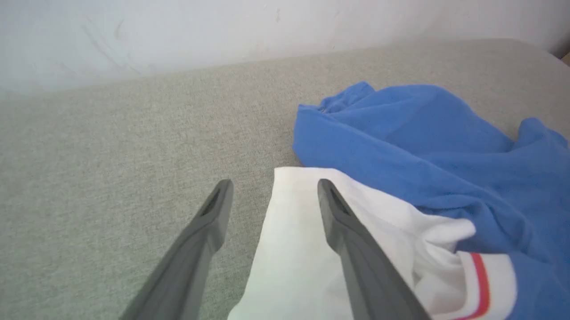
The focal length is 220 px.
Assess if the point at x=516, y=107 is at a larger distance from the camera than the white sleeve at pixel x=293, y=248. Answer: Yes
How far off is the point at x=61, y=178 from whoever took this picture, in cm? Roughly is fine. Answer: 15
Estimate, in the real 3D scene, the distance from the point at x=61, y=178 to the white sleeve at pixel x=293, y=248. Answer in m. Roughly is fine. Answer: 0.17
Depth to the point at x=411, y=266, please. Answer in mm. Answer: 112
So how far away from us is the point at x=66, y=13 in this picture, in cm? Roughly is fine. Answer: 25
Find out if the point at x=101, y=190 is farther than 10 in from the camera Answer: No
